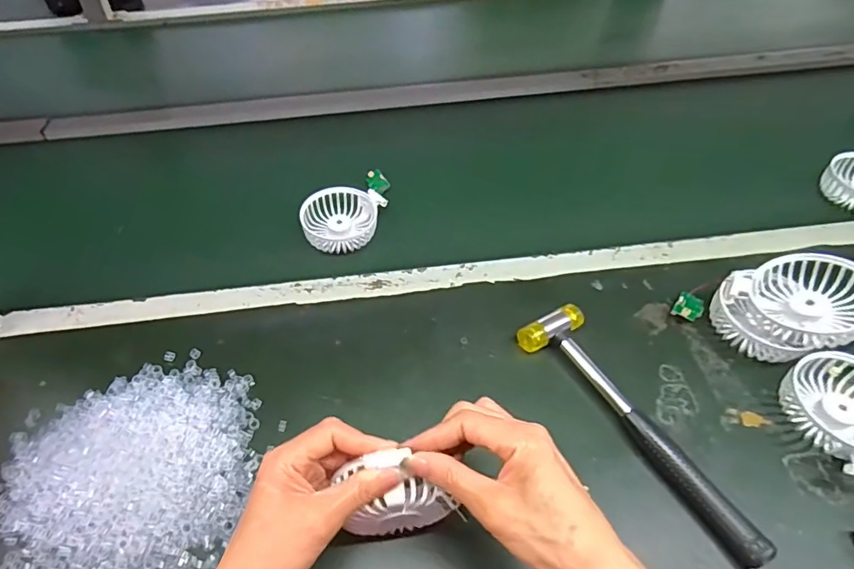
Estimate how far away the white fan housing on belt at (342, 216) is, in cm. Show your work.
Opposite edges: (300, 205), (385, 205)
Physical size ~ 10.2 cm
Size in the image = 385 - 300 = 85 px
Focal length ~ 510 px
Distance = focal length * physical size / size in the image = 510 * 10.2 / 85 = 61.2 cm
